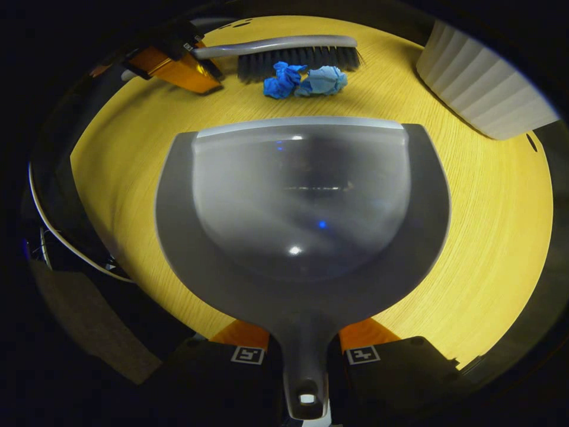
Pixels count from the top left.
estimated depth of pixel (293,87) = 0.142 m
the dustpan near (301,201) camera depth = 0.132 m
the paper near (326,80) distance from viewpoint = 0.122 m
